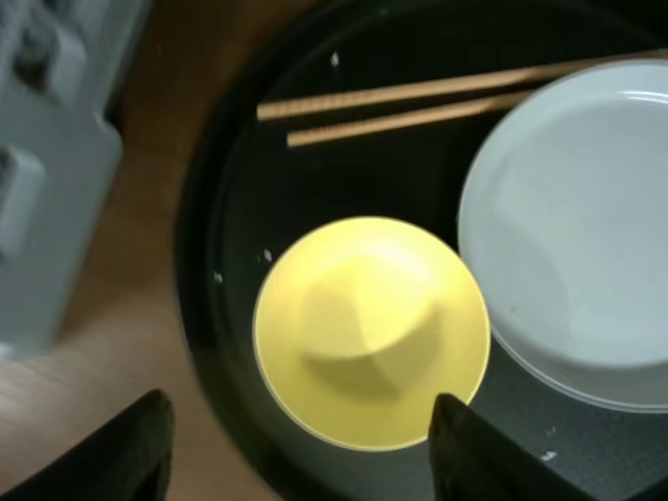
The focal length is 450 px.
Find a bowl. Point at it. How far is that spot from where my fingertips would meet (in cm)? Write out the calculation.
Where the fingertips would meet: at (297, 414), depth ≈ 9.5 cm
Bowl: at (372, 331), depth ≈ 27.7 cm
Forward = object depth − fingertip depth = 27.7 − 9.5 = 18.2 cm
Right of the fingertips ≈ 4.6 cm
Down from the fingertips ≈ 1.6 cm
Total distance = √(forward² + right² + down²) = √(18.2² + 4.6² + 1.6²) = 18.8 cm
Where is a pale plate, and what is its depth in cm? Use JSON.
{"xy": [617, 228], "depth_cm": 26.0}
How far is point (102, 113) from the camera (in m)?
0.286
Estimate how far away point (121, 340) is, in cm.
30.8
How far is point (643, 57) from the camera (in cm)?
26.2
